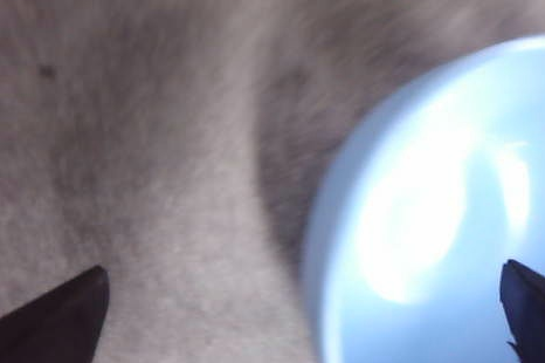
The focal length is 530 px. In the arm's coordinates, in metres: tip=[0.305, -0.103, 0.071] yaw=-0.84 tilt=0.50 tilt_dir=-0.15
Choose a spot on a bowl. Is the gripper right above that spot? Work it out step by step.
Bowl: pixel (497, 244)
Spot straight below the gripper: (245, 233)
Gap right in the picture: about 0.097 m
Gap up in the picture: about -0.010 m
Picture right, in the arm's axes = (cos(yaw), sin(yaw)) = (cos(-0.84), sin(-0.84)) = (0.667, -0.745)
Picture up, in the arm's axes = (-sin(yaw), cos(yaw)) = (0.745, 0.667)
Move = gap right * picture right + gap up * picture up = 0.097 * (0.667, -0.745) + (-0.010) * (0.745, 0.667) = (0.057, -0.079) m
Goal = tip + move = (0.305, -0.103) + (0.057, -0.079) = (0.362, -0.182) m
Distance to move = sqrt(0.057^2 + (-0.079)^2) = 0.097 m
Lined up (within 0.02 m)? 0.097 >= 0.02, so no
